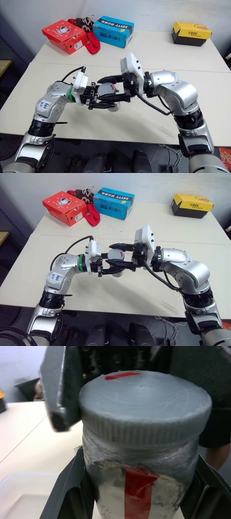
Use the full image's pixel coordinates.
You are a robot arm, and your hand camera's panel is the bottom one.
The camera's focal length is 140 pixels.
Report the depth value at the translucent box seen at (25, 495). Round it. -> around 0.26 m
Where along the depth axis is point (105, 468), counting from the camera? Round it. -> around 0.06 m
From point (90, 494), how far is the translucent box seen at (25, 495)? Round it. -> around 0.26 m
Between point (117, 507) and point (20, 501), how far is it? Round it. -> around 0.26 m
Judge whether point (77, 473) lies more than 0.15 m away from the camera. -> no
